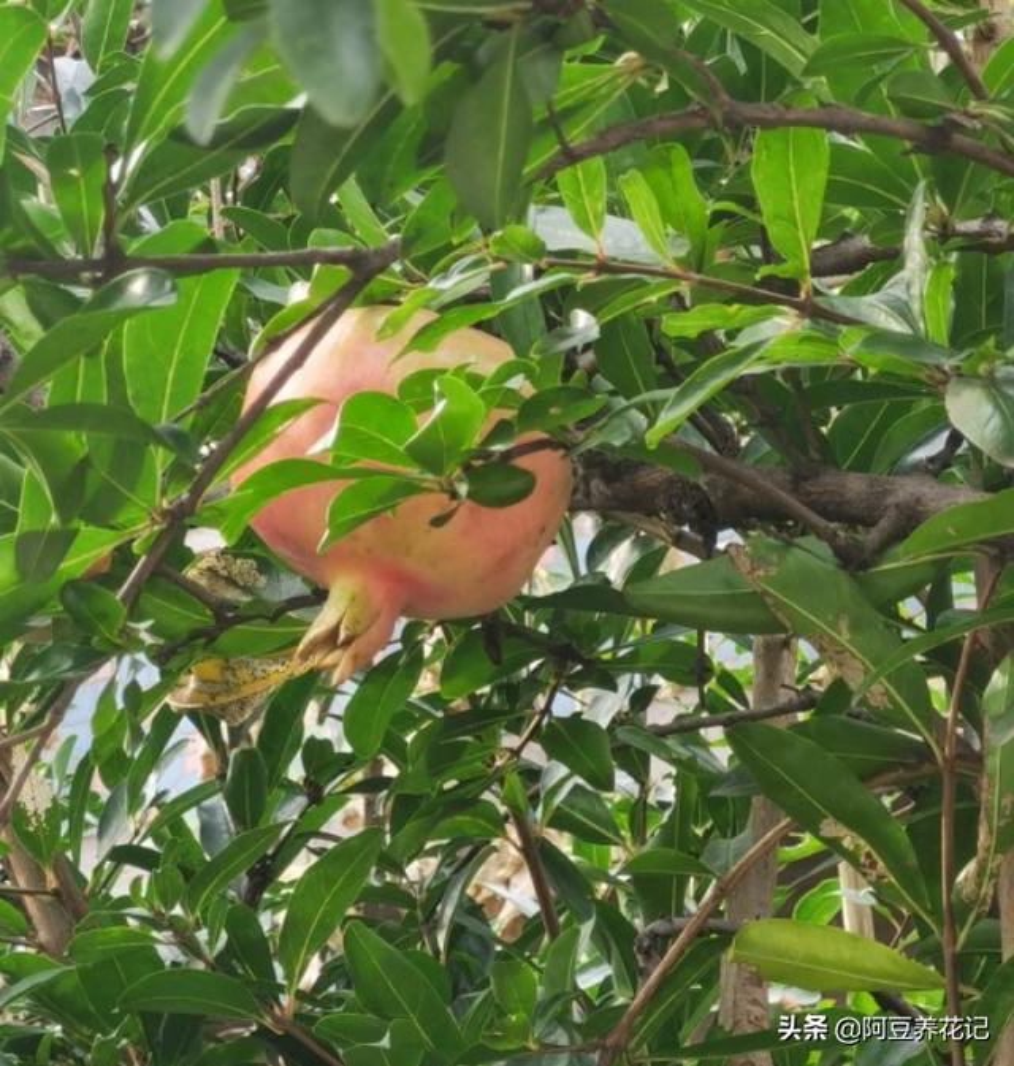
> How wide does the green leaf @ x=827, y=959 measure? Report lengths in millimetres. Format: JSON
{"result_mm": 17}
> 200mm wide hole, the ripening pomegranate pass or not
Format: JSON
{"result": true}
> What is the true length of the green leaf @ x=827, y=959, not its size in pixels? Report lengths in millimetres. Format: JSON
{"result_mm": 56}
